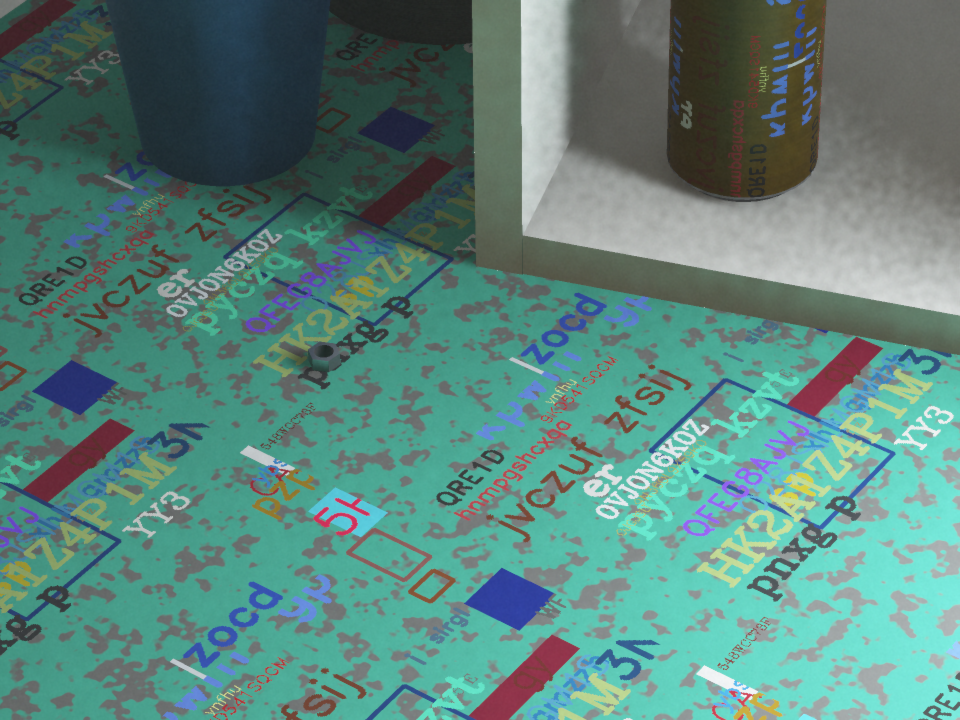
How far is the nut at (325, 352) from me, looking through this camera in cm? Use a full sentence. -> The nut at (325, 352) has a depth from the camera of 129 centimetres.
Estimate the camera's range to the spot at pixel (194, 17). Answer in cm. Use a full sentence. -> The spot at pixel (194, 17) lies at roughly 130 centimetres from the camera.
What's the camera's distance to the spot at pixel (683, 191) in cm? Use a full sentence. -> Measured from the camera, the spot at pixel (683, 191) is 133 centimetres away.
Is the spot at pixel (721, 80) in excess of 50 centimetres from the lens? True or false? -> true
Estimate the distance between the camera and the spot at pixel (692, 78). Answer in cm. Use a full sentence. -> The spot at pixel (692, 78) sits 130 centimetres from the camera.
